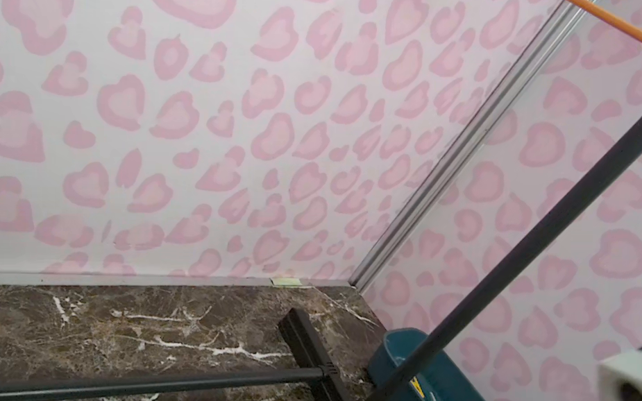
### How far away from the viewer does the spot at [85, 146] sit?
51.1 cm.

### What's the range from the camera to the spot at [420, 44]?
73.9 cm.

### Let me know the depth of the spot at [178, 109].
55.9 cm.

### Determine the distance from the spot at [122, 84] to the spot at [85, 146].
8.1 cm.

